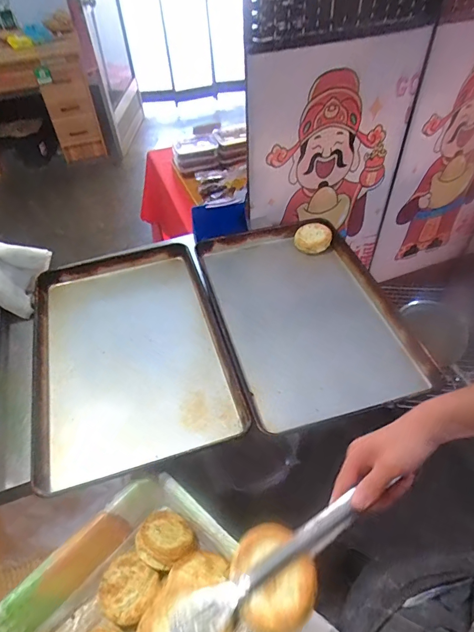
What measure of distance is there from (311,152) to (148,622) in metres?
1.123

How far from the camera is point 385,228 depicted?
154.3 cm

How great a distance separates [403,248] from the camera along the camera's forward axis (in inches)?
65.20

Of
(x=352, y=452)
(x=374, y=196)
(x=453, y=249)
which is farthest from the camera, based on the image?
(x=453, y=249)

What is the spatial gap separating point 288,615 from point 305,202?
3.647 ft

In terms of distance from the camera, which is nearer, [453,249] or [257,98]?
[257,98]

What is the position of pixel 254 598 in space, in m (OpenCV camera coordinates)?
(0.019, 0.304, 0.440)

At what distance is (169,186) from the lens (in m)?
1.556

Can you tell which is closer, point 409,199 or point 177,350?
point 177,350

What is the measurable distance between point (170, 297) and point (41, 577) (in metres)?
0.614

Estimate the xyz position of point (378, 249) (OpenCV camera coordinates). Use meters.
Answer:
(0.568, -0.267, 1.638)

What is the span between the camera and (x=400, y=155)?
131.2cm

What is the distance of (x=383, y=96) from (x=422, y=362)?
0.724m

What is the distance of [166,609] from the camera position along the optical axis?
0.447 m

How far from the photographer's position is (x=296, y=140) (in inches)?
44.54

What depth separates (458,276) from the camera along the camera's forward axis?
5.521ft

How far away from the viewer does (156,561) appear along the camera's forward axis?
66.7 centimetres

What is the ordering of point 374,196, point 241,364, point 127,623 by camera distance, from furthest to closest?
point 374,196, point 241,364, point 127,623

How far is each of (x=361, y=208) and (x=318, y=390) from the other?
78.9 centimetres

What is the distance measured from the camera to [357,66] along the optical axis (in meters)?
1.025

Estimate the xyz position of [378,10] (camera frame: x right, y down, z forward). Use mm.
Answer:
(346, -750, 1003)

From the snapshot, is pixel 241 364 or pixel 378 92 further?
pixel 378 92

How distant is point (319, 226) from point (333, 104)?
31.5 centimetres
